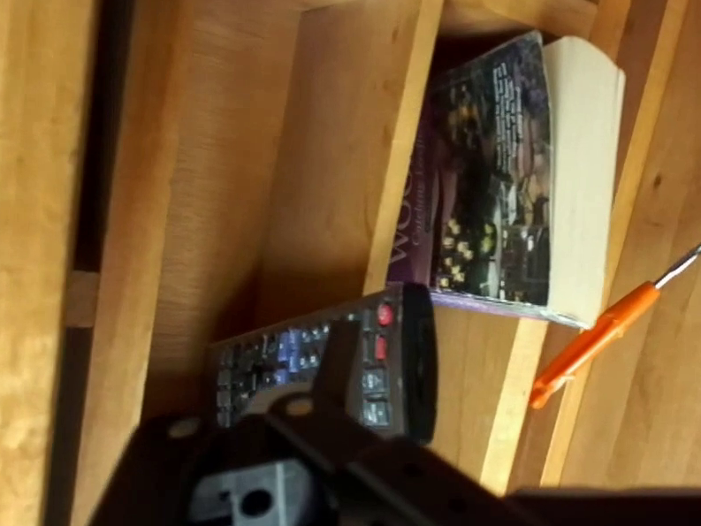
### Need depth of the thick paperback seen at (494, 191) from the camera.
10.8 inches.

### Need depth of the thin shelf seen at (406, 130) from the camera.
9.9 inches.

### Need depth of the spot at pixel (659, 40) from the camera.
16.4 inches.

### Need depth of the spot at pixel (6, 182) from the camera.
5.9 inches.

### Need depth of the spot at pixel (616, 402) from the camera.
17.4 inches.

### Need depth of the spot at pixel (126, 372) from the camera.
9.1 inches.

